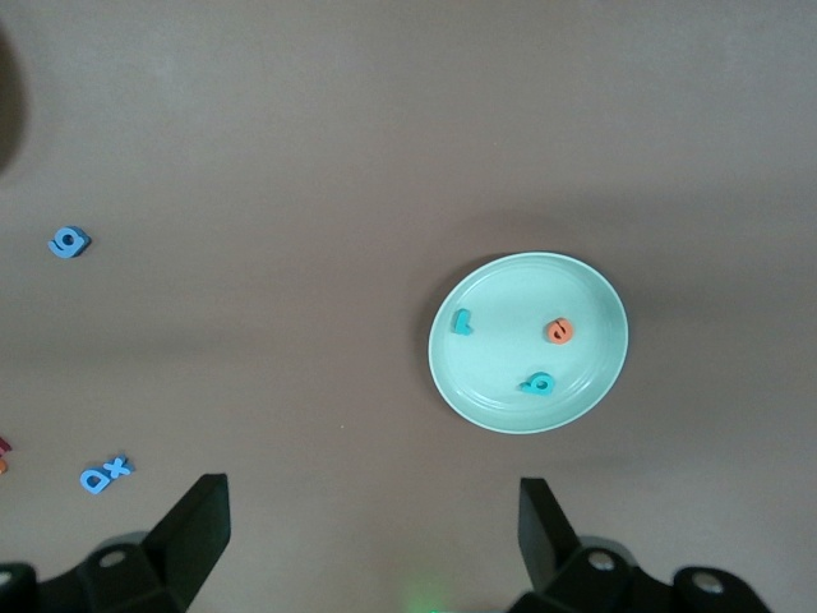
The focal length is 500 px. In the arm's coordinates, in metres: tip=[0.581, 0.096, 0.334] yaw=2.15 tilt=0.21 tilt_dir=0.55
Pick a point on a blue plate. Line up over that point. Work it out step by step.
Blue plate: at (515, 382)
Where the gripper would land: (398, 257)
Error right in the picture ≈ 0.121 m
Error up in the picture ≈ -0.137 m
Picture right, in the arm's axes = (cos(yaw), sin(yaw)) = (cos(2.15), sin(2.15)) = (-0.547, 0.837)
Picture up, in the arm's axes = (-sin(yaw), cos(yaw)) = (-0.837, -0.547)
Move = error right × picture right + error up × picture up = 0.121 × (-0.547, 0.837) + (-0.137) × (-0.837, -0.547) = (0.048, 0.176) m
Target = tip + move = (0.581, 0.096) + (0.048, 0.176) = (0.629, 0.272) m
Length of the move = √(0.048² + 0.176²) = 0.182 m
Lined up to begin with (within 0.02 m)? 0.182 ≥ 0.02, so no
